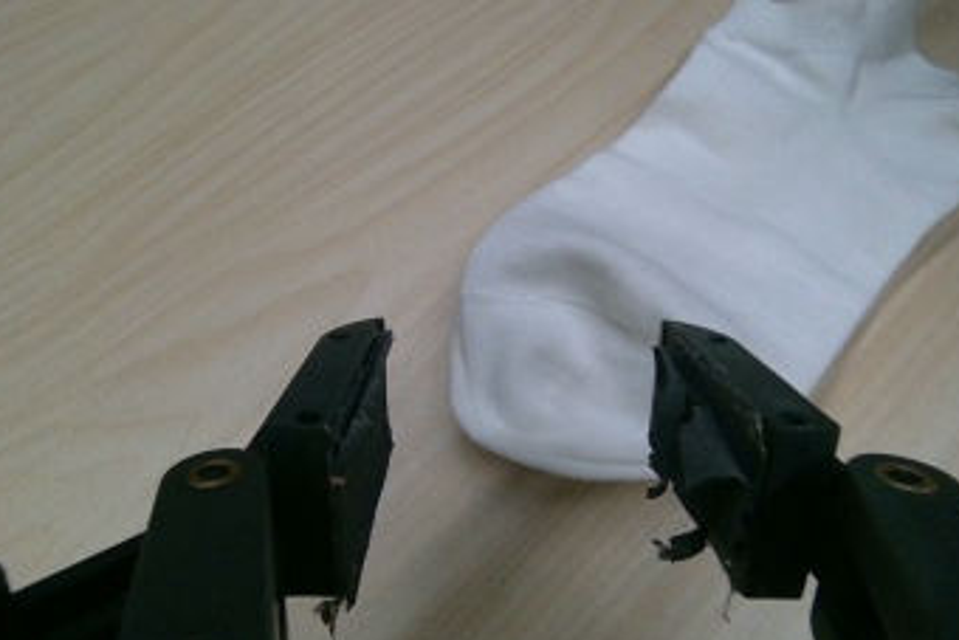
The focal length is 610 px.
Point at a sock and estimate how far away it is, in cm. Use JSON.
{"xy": [737, 224], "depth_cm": 16.6}
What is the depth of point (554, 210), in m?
0.162
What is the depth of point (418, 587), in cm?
13.2
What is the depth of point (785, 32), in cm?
19.0
